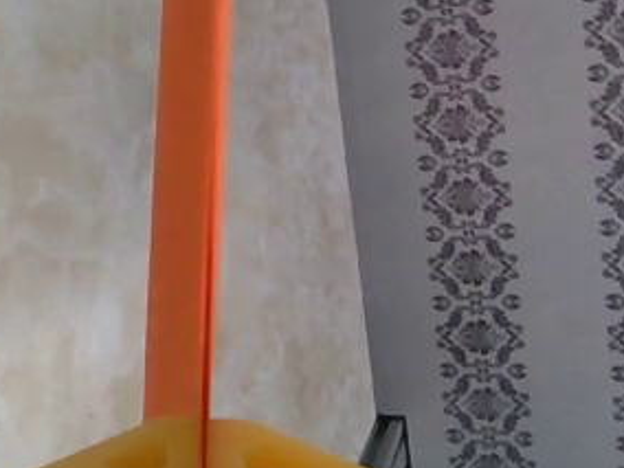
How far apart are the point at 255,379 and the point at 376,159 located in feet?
1.051

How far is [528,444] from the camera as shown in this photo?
2.492 ft

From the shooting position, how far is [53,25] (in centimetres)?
27.3

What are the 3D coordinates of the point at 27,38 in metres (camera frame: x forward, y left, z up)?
(0.259, 0.089, 0.061)

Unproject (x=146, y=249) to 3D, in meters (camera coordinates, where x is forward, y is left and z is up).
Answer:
(0.331, 0.064, -0.006)

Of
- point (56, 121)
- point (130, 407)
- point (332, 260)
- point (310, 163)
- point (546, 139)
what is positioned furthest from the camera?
point (546, 139)

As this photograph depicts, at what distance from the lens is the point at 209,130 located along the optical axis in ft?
0.375

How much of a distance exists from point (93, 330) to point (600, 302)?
51.2 centimetres

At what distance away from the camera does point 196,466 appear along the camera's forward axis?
0.079 meters

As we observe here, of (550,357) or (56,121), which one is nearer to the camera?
(56,121)

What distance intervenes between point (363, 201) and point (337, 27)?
14.6 cm

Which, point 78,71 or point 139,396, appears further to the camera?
point 139,396

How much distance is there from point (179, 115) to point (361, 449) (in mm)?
559

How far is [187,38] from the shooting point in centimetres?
11.1

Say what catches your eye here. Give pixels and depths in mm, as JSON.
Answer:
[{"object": "paper", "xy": [190, 183], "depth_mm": 116}]

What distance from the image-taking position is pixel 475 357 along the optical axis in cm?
74.9

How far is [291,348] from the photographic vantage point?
19.55 inches

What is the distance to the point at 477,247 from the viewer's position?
0.723 m
